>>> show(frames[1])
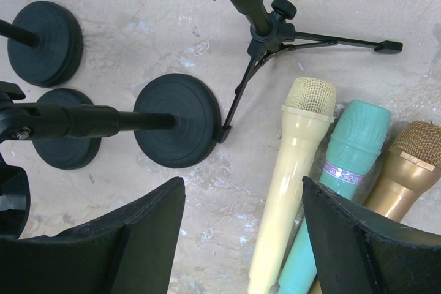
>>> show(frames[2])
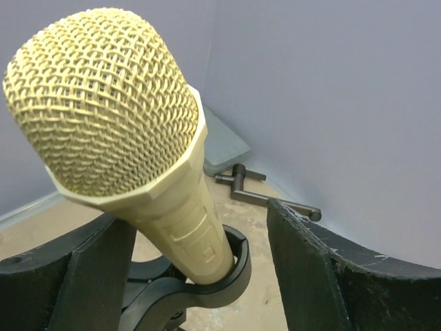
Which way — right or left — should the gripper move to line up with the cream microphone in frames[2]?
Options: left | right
left

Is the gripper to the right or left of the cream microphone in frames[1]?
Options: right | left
left

